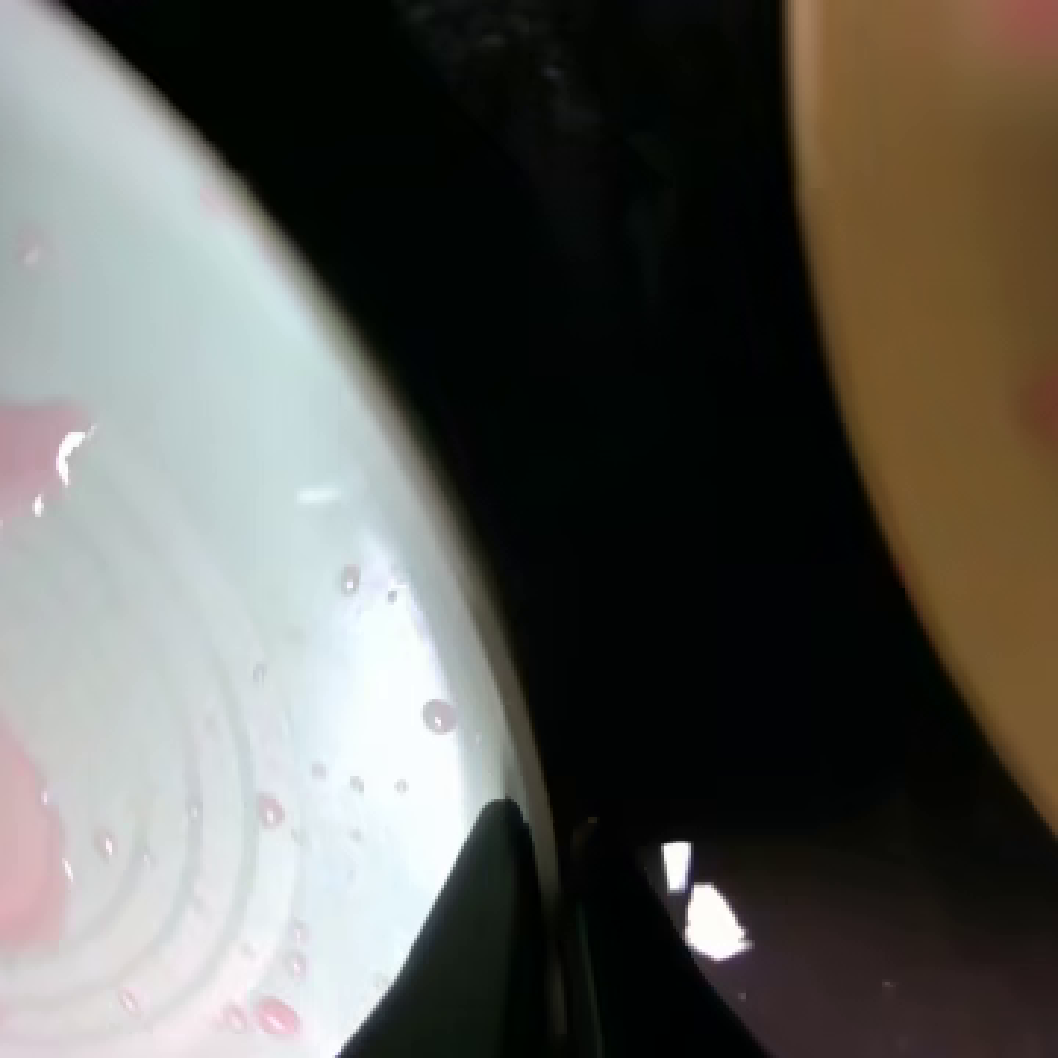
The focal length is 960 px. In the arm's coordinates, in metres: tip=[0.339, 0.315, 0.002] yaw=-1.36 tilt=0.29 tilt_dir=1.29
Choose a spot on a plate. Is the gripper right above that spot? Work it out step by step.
Plate: at (74, 750)
Going straight down, the gripper lands at: (529, 851)
Gap right in the picture ≈ -0.057 m
Gap up in the picture ≈ 0.002 m
Picture right, in the arm's axes = (cos(yaw), sin(yaw)) = (cos(-1.36), sin(-1.36)) = (0.209, -0.978)
Picture up, in the arm's axes = (-sin(yaw), cos(yaw)) = (0.978, 0.209)
Move = gap right × picture right + gap up × picture up = -0.057 × (0.209, -0.978) + 0.002 × (0.978, 0.209) = (-0.010, 0.056) m
Goal = tip + move = (0.339, 0.315) + (-0.010, 0.056) = (0.329, 0.371) m
Length of the move = √((-0.010)² + 0.056²) = 0.057 m
Lined up (within 0.02 m)? 0.057 ≥ 0.02, so no
